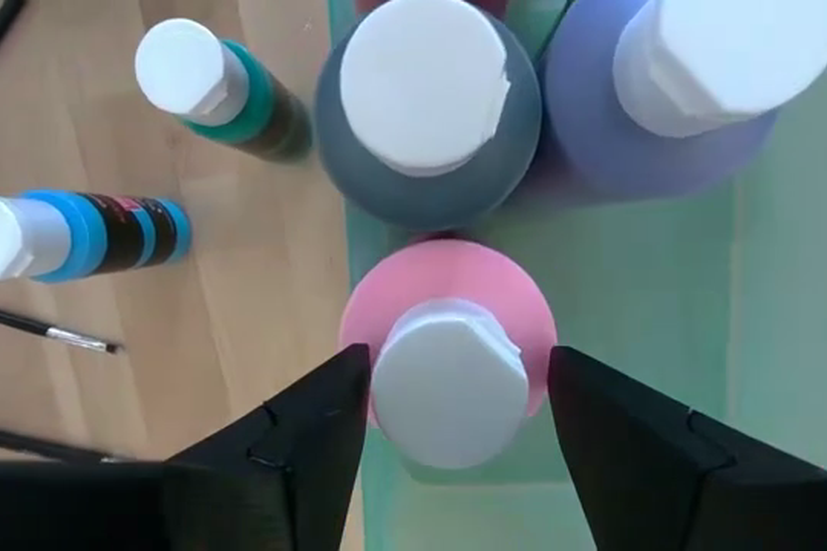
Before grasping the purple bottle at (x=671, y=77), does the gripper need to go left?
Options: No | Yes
No
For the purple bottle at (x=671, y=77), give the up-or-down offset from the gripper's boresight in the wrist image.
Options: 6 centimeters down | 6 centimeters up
6 centimeters up
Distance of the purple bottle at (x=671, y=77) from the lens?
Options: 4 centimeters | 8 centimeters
8 centimeters
